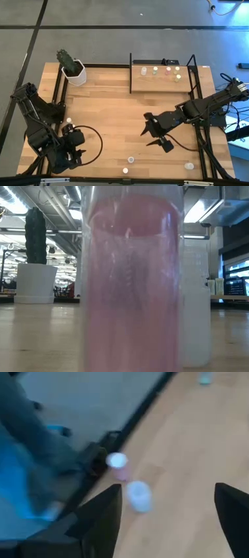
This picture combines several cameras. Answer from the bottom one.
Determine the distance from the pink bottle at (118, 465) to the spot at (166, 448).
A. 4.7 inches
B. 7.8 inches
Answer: A. 4.7 inches
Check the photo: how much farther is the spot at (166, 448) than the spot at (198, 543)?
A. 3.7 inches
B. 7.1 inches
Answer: A. 3.7 inches
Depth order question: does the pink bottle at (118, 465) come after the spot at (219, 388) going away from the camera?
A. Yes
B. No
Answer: B. No
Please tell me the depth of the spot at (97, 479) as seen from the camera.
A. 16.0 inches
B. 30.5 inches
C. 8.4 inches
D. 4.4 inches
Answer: A. 16.0 inches
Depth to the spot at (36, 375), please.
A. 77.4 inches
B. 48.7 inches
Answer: A. 77.4 inches
